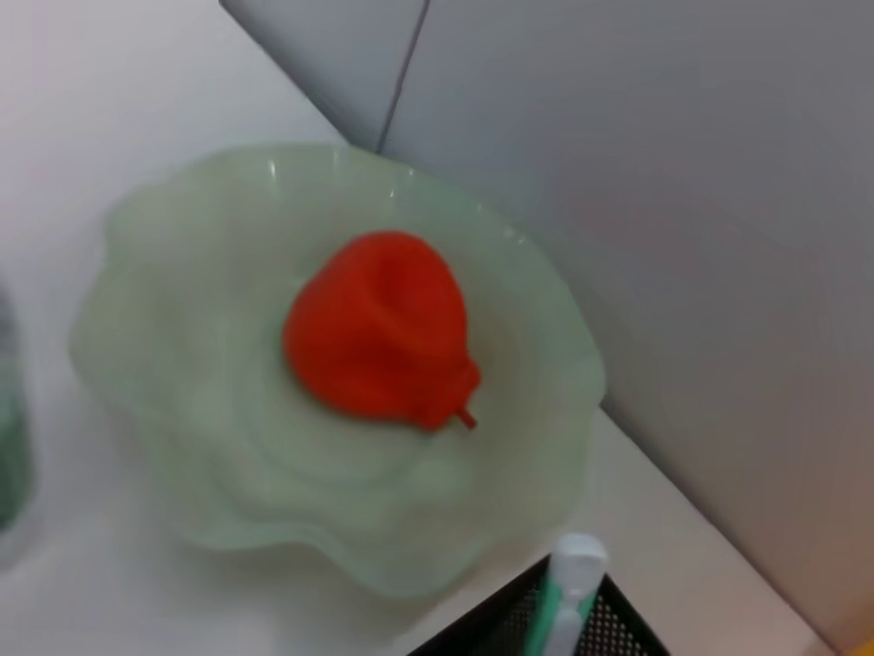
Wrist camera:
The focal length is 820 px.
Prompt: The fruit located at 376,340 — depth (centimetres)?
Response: 34.2

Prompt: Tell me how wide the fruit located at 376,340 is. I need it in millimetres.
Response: 80

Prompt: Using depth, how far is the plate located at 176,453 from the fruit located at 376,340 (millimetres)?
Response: 93

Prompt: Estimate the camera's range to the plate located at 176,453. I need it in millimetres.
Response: 341

